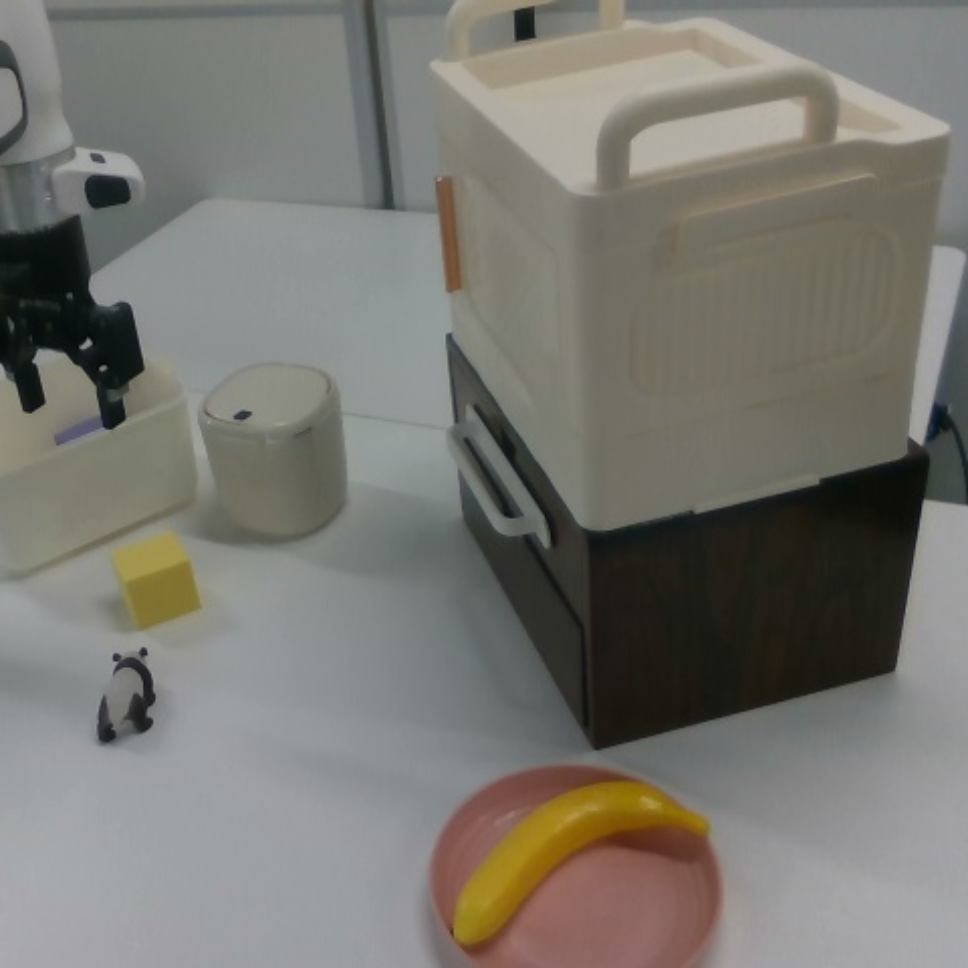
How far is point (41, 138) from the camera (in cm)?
85.3
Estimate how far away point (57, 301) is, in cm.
92.6
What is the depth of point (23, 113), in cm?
81.2
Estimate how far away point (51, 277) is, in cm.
90.1
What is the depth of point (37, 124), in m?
0.848
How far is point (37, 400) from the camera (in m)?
1.016
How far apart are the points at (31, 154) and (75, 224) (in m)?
0.071
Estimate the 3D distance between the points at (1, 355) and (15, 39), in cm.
27.0
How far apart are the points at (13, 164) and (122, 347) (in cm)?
15.5
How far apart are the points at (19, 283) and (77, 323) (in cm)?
5.3
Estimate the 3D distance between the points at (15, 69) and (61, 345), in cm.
21.5
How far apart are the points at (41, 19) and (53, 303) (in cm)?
20.4
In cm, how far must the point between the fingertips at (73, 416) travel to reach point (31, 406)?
4.0
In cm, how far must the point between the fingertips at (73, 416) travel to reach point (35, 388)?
4.4
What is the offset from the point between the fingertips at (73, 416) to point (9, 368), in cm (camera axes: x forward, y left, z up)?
-1.1, 5.0, 3.8
